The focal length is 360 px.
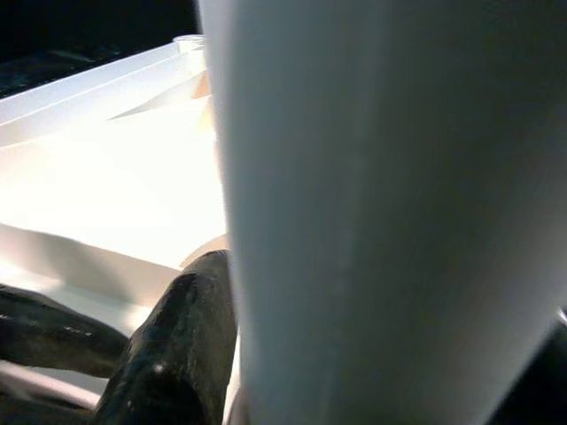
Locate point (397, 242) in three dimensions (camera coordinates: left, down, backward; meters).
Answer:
(-0.024, 0.007, -0.074)

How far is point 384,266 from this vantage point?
0.255ft

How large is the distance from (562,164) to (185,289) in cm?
8.6

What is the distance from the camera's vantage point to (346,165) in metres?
0.066

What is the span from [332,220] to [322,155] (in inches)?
0.50

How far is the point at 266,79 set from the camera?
0.294 ft

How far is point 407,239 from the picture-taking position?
2.97 inches

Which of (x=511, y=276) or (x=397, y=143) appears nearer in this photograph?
(x=397, y=143)

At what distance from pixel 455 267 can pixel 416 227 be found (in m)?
0.027

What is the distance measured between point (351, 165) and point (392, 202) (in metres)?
0.010

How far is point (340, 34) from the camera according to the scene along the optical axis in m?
0.064

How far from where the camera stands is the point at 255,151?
0.308 feet

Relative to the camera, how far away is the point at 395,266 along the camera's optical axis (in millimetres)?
82

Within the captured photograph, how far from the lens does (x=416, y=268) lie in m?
0.089

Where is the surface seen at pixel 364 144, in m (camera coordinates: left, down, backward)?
(-0.014, -0.011, -0.064)

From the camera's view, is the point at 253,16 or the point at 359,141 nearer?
the point at 359,141

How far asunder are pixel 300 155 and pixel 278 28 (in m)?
0.032

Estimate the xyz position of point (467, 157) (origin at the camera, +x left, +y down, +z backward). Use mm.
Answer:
(-38, -11, -74)

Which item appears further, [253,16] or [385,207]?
[253,16]

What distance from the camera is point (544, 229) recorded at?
0.245 ft

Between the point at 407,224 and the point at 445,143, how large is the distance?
0.055 feet
